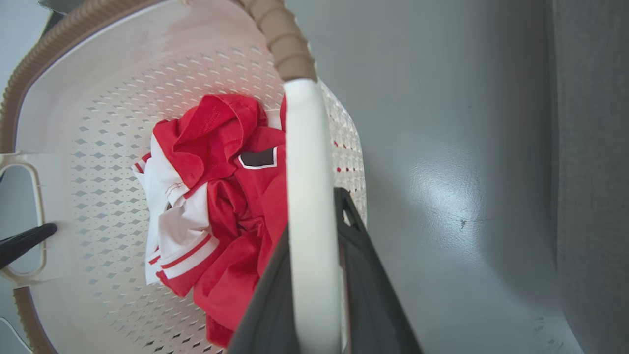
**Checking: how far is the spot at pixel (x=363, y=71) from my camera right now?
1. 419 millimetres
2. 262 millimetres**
2.

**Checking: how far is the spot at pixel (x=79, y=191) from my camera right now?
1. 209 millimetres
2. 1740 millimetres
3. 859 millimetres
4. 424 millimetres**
1.

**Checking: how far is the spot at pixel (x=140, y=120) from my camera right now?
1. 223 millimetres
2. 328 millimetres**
1.

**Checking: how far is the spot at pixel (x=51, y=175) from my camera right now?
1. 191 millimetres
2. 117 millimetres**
1.

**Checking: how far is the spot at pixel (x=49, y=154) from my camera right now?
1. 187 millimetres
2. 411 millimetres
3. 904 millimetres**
1.

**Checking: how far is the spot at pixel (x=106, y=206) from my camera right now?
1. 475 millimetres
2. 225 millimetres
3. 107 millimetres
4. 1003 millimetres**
2.

